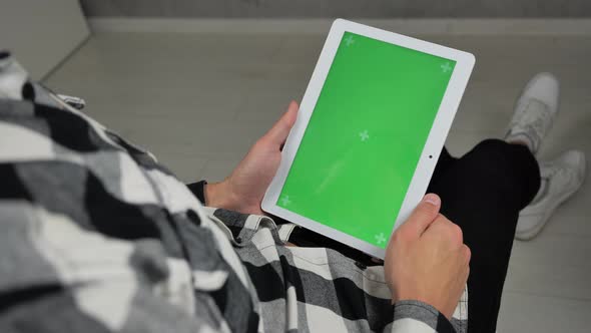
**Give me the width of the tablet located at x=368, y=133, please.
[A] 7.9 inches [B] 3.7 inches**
A

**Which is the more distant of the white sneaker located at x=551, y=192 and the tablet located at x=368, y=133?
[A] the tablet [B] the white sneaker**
B

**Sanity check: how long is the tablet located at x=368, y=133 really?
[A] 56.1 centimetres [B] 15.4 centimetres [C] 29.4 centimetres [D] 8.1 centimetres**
C

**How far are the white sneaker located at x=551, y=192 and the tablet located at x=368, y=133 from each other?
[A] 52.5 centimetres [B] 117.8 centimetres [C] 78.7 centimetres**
A

